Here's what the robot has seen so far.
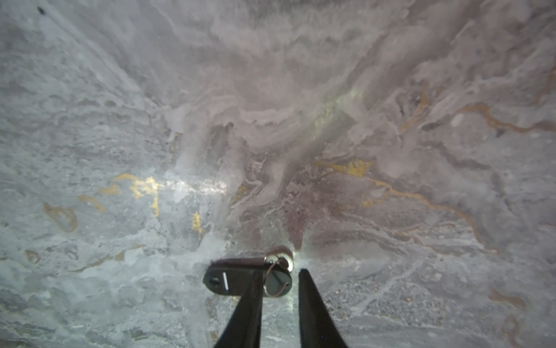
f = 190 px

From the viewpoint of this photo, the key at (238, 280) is 10.7 cm away.
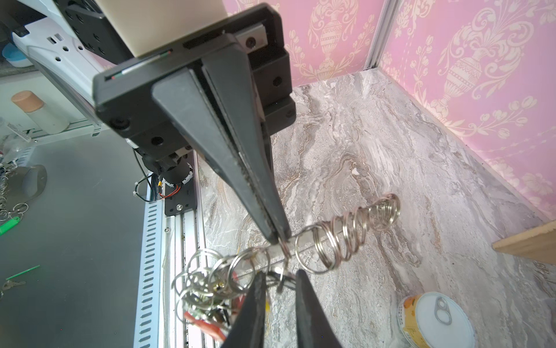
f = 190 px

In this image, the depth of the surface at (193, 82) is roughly 8.6 cm.
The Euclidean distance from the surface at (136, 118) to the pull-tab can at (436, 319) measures 42.3 cm.
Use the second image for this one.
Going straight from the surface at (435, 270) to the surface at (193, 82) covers 49.3 cm.
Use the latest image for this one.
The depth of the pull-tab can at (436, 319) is 28.6 cm.
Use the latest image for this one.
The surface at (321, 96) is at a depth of 67.4 cm.
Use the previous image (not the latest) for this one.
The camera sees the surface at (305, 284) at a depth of 8.1 cm.
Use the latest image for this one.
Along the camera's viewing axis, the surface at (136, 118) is 9.4 cm out.
